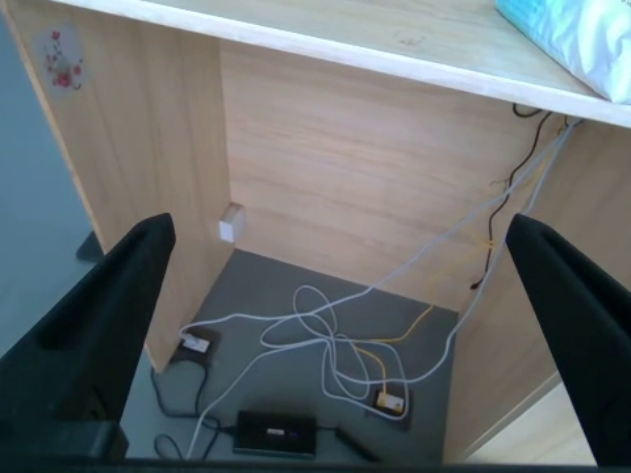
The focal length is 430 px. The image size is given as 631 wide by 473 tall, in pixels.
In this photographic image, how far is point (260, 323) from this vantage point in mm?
1173

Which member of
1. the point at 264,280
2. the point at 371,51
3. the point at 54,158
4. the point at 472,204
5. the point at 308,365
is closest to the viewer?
the point at 371,51

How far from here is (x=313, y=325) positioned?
117.8cm

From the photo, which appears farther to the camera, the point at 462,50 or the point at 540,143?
the point at 540,143

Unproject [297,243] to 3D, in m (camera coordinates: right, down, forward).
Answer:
(-0.052, 0.024, 1.217)

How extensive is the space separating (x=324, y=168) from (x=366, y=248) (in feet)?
0.89

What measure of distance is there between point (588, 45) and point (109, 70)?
0.60m

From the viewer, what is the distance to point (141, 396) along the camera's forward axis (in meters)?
1.04

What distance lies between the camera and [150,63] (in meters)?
0.70

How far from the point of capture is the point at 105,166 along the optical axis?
27.74 inches

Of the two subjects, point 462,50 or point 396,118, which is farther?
point 396,118

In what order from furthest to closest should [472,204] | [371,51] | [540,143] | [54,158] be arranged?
[54,158] → [472,204] → [540,143] → [371,51]

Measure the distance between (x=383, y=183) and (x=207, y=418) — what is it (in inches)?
27.51

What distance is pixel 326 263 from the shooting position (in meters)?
1.25

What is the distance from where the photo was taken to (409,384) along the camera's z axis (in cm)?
109.9

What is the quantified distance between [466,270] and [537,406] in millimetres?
471

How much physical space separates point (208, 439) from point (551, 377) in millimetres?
744

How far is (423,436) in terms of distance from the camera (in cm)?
103.4

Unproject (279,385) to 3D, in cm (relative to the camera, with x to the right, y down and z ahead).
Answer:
(-9.3, 37.9, 107.4)

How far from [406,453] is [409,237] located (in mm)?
524

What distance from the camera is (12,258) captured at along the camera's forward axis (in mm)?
1254

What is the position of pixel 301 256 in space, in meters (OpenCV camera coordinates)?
(-0.042, 0.063, 1.253)

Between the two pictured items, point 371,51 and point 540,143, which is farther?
point 540,143
